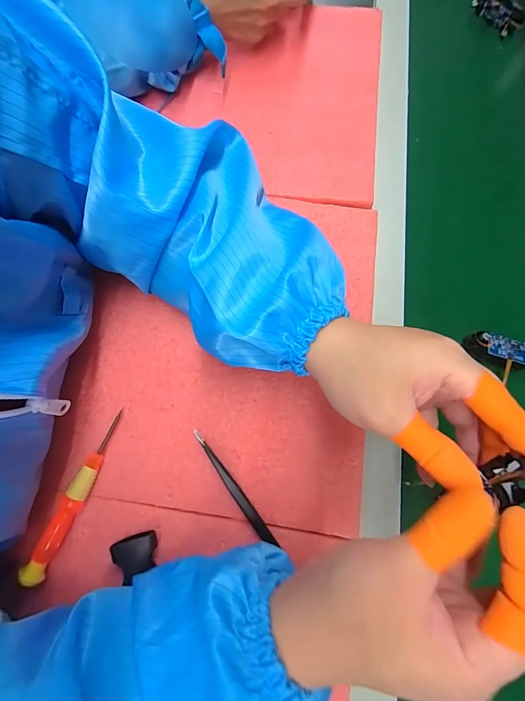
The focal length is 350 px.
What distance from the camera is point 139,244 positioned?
0.228 meters

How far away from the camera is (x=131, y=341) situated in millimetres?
292

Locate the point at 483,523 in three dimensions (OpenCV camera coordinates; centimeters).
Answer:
(9.6, 7.3, 16.2)

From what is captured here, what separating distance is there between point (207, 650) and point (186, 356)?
17.7 centimetres

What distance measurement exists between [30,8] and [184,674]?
34.4 cm

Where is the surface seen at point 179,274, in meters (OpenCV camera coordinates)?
(-0.060, -0.057, 0.250)

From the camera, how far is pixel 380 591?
0.540ft

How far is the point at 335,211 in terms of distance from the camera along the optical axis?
31.6 cm

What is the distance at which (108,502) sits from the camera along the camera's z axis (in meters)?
0.270

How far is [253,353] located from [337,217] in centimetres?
17.1

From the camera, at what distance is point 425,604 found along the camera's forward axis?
16.0 cm

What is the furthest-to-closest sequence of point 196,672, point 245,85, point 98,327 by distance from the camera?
point 245,85 → point 98,327 → point 196,672

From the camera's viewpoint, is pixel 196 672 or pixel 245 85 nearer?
pixel 196 672

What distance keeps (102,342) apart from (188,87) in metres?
0.282

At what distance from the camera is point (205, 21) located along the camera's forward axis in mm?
305

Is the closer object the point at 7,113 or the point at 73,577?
the point at 7,113

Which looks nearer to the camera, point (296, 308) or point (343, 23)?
point (296, 308)

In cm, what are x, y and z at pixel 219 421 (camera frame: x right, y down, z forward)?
(-3.3, 5.2, 27.9)

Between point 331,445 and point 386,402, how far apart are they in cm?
10.2

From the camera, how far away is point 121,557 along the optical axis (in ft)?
0.827

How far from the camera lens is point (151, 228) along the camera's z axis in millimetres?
221

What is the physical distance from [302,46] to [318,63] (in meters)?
0.038

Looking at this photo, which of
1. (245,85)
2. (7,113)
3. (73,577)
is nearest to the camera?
(7,113)
